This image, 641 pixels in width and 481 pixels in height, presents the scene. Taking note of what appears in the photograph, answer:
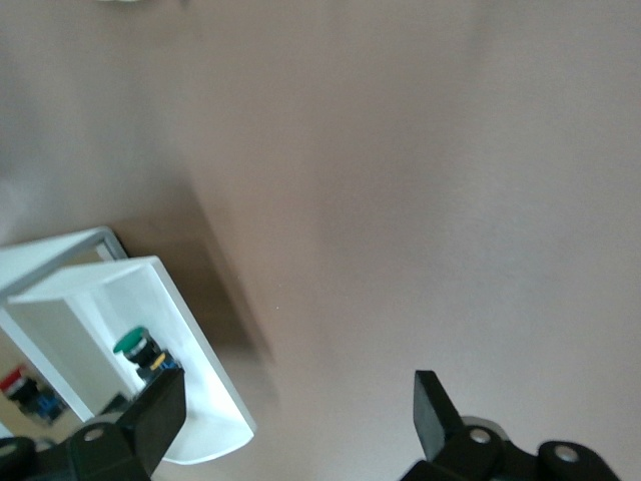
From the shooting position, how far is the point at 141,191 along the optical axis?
461 mm

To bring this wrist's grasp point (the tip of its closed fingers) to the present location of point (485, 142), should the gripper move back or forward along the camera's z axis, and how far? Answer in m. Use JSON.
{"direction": "forward", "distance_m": 0.116}

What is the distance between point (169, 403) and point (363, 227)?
25.3 cm

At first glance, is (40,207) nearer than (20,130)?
No

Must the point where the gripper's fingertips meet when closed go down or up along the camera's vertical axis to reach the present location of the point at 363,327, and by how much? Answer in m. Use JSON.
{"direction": "down", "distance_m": 0.028}

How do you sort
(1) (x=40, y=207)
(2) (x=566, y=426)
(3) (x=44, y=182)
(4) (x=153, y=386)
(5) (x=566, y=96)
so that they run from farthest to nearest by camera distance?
(1) (x=40, y=207), (3) (x=44, y=182), (2) (x=566, y=426), (5) (x=566, y=96), (4) (x=153, y=386)

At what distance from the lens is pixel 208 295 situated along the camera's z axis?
509 mm

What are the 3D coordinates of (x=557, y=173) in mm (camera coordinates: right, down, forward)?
(165, -50, 272)

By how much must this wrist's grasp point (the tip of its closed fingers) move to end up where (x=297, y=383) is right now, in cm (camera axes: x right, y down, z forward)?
(-2.5, 12.6, 36.4)

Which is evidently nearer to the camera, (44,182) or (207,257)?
(207,257)

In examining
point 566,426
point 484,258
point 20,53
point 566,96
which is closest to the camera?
point 566,96

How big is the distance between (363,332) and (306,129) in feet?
0.735

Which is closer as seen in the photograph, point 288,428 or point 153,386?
point 153,386

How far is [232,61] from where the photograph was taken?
0.328 m

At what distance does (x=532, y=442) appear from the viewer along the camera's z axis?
40.9 centimetres

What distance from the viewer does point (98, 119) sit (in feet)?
1.404

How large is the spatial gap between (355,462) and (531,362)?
333mm

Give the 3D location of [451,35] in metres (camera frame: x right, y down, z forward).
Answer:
(0.085, -0.139, 0.256)

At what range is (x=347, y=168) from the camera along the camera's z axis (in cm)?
33.6

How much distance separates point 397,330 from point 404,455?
8.68 inches

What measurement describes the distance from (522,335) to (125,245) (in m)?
0.492

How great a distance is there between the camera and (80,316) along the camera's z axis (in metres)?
0.504

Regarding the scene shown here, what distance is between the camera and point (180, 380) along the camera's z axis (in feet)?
0.482

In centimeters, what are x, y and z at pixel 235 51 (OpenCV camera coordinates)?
(-7.4, -16.2, 32.3)

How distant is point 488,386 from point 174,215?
15.49 inches

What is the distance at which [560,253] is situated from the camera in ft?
0.980

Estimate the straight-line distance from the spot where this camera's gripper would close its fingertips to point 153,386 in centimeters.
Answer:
5.9
